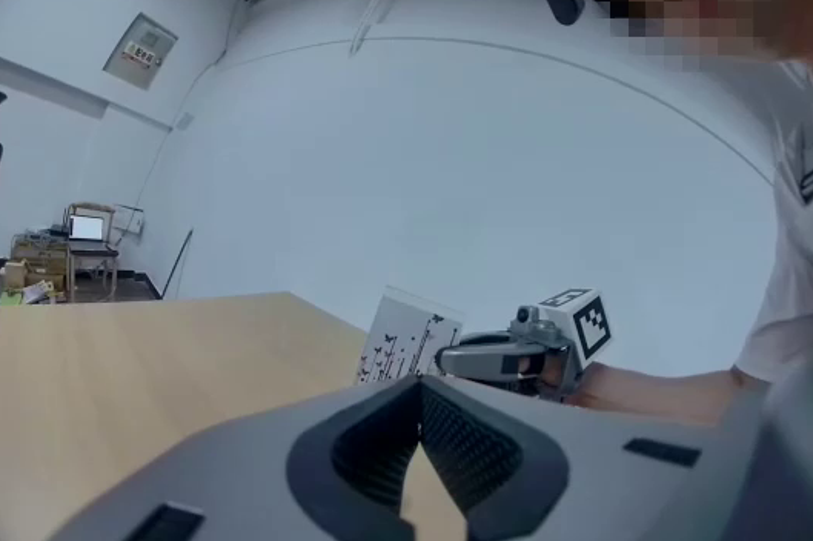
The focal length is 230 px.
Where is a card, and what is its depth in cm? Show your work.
Position in the image: (404, 338)
Edges: (369, 332), (434, 356)
Apparent size = √((434 − 369)² + (356 − 332)²) = 69 px
Physical size ≈ 6.5 cm
Depth = focal length × physical size / apparent size = 230 × 6.5 / 69 = 21.7 cm
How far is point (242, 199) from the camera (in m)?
1.012
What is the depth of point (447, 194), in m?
0.780
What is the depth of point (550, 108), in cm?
69.4
